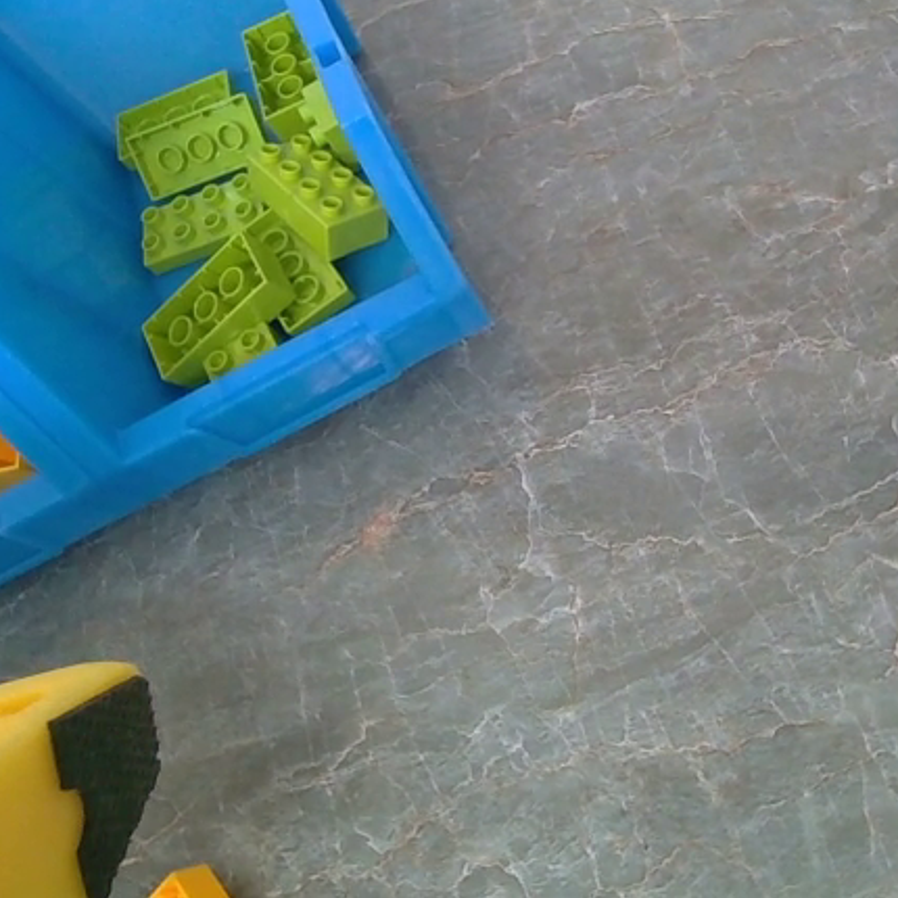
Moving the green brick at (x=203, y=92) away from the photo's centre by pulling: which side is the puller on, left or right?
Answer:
Left.
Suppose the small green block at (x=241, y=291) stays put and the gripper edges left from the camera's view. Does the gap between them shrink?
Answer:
Yes.
